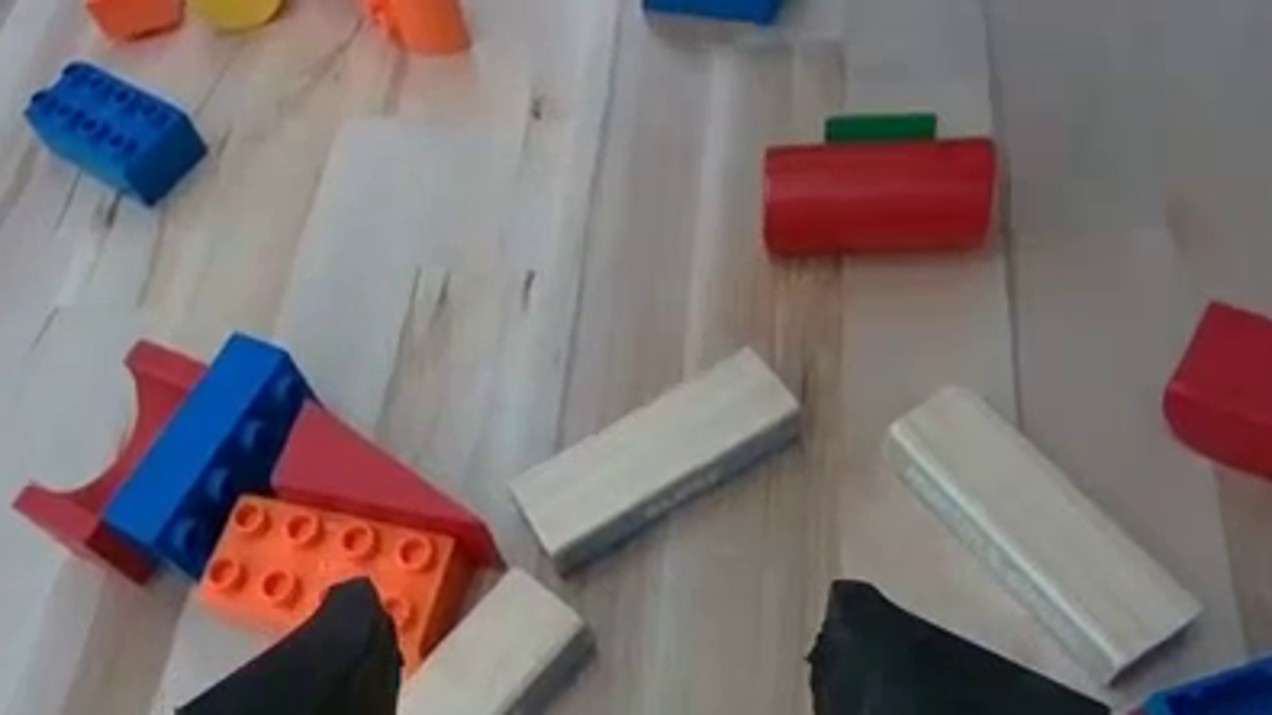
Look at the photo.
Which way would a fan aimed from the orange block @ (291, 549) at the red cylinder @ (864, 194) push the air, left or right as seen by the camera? Right
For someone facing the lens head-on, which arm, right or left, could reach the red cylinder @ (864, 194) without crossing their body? Left
